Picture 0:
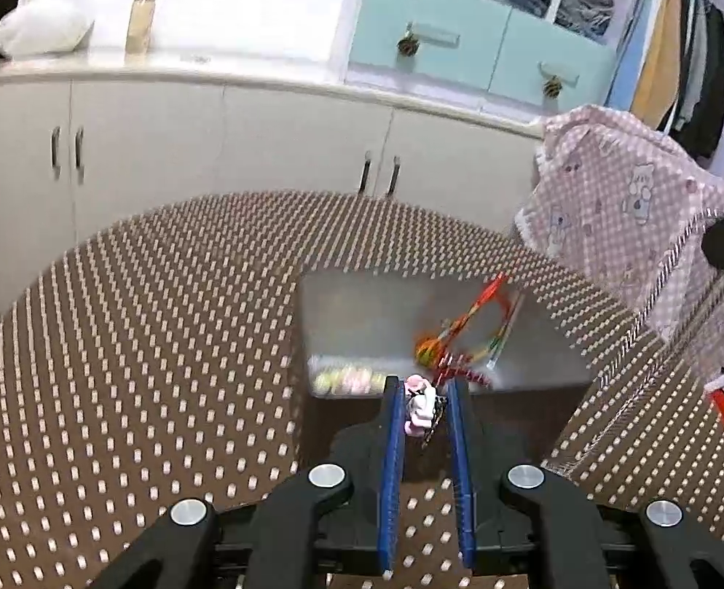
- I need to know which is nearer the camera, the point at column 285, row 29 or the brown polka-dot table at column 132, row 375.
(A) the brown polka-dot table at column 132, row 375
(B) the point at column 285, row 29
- (A) the brown polka-dot table at column 132, row 375
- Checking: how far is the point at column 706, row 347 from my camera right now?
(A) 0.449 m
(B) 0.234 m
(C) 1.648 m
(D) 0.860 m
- (D) 0.860 m
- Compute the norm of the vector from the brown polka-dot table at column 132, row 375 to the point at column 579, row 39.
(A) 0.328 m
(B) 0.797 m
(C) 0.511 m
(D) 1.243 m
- (D) 1.243 m
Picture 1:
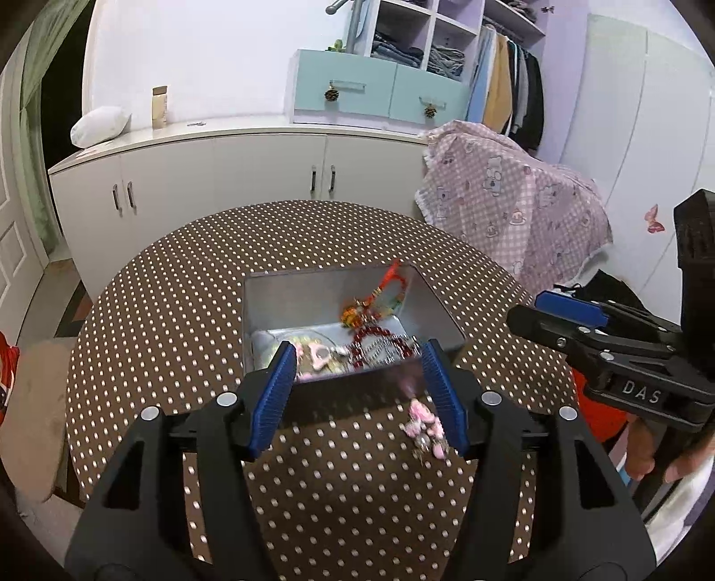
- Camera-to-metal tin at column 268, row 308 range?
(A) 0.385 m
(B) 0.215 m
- (B) 0.215 m
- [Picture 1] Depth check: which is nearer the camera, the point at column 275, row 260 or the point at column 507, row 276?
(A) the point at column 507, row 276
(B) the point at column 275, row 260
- (B) the point at column 275, row 260
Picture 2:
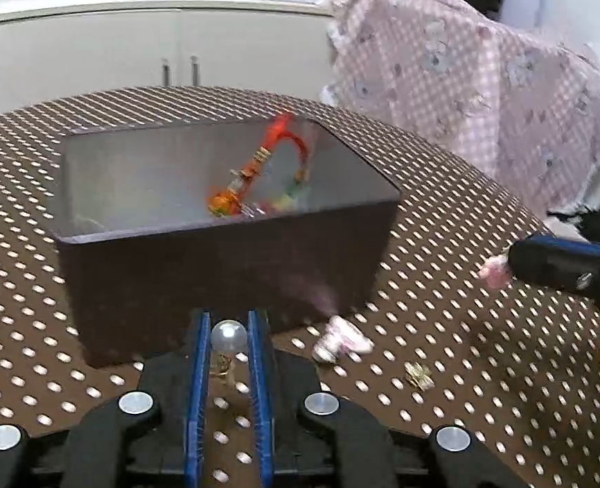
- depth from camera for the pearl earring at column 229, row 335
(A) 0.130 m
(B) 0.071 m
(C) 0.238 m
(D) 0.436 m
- (A) 0.130 m
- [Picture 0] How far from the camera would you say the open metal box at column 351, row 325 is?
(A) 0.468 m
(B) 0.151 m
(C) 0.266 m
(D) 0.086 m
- (C) 0.266 m
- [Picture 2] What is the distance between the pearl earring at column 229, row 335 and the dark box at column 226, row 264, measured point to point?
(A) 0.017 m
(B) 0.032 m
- (B) 0.032 m
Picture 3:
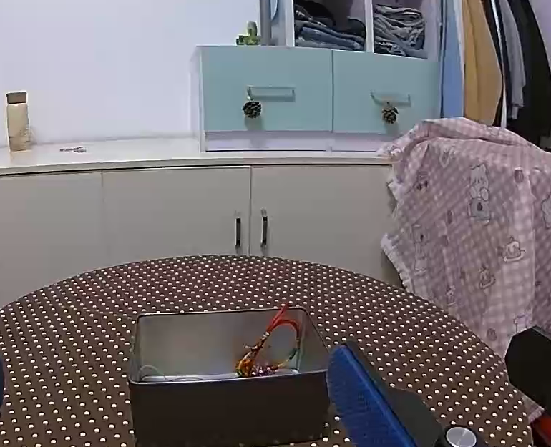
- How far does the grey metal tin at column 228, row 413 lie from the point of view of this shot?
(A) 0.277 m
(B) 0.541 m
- (A) 0.277 m
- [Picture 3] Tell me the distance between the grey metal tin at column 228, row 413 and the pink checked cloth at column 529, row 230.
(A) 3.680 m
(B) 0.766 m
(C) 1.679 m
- (B) 0.766 m
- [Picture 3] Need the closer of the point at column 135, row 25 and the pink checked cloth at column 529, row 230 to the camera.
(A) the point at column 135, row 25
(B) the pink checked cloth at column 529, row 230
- (B) the pink checked cloth at column 529, row 230
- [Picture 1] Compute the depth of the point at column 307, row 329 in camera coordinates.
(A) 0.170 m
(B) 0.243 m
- (B) 0.243 m
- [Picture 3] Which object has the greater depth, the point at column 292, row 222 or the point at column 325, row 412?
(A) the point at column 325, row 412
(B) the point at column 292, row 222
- (B) the point at column 292, row 222
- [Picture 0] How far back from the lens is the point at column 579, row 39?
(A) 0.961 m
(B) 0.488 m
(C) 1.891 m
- (A) 0.961 m
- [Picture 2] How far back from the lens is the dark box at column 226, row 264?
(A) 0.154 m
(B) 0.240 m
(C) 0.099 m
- (A) 0.154 m
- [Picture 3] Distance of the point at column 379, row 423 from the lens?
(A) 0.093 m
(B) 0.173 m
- (A) 0.093 m
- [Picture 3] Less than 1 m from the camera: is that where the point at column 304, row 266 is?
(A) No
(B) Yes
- (B) Yes
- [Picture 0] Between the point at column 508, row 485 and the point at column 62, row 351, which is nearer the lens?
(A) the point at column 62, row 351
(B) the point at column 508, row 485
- (B) the point at column 508, row 485
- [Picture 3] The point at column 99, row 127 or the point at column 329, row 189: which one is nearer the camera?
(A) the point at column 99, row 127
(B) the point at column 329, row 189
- (B) the point at column 329, row 189
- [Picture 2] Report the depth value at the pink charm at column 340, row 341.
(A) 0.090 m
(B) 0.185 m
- (B) 0.185 m
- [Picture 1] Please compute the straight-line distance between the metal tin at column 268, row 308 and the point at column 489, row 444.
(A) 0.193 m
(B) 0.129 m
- (A) 0.193 m
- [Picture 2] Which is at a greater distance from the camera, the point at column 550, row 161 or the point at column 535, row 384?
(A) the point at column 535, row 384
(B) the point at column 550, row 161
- (B) the point at column 550, row 161
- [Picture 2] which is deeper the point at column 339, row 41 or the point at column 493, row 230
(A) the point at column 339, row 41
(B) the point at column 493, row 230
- (A) the point at column 339, row 41
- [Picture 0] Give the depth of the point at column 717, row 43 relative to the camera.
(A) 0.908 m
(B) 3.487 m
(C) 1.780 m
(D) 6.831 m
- (A) 0.908 m
